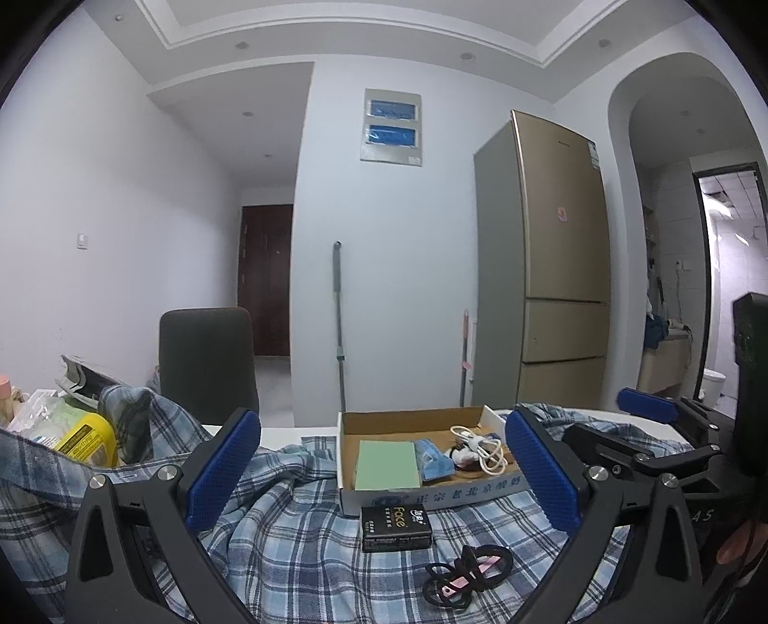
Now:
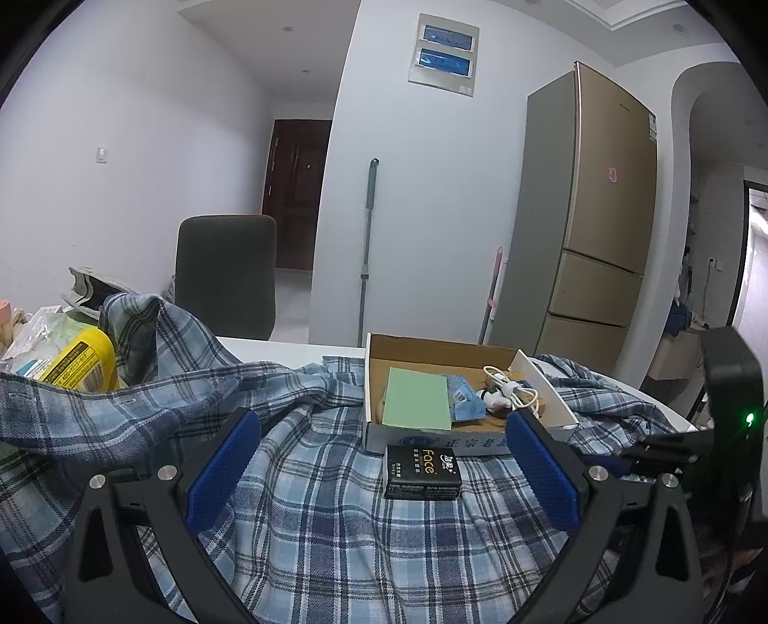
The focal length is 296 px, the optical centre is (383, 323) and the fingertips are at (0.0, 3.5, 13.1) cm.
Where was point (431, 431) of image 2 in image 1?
[399, 490]
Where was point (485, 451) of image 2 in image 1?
[456, 502]
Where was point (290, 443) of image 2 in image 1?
[275, 512]
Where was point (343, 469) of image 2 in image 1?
[323, 530]
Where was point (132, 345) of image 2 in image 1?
[129, 431]
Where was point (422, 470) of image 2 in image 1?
[394, 525]
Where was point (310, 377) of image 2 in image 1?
[289, 455]
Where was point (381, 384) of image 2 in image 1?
[353, 456]
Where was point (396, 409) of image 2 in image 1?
[366, 475]
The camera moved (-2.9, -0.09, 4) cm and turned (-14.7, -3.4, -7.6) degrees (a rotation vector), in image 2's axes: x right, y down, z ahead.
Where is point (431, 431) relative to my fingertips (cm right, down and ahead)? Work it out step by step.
In image 1: (399, 490)
Lens distortion: too large to triangulate
Depth ≈ 25.2 cm
Right of the camera ≈ 4.4 cm
Down from the camera ≈ 9.7 cm
From the fingertips = (right, down, depth) − fingertips = (4.4, 9.7, 25.2) − (0.0, 3.5, 13.1) = (4.4, 6.2, 12.1) cm
Between the fingers? no
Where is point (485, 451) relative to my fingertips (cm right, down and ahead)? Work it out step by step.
In image 1: (456, 502)
Lens distortion: too large to triangulate
Depth ≈ 27.0 cm
Right of the camera ≈ 10.5 cm
Down from the camera ≈ 13.1 cm
From the fingertips = (right, down, depth) − fingertips = (10.5, 13.1, 27.0) − (0.0, 3.5, 13.1) = (10.5, 9.6, 13.9) cm
Between the fingers? no
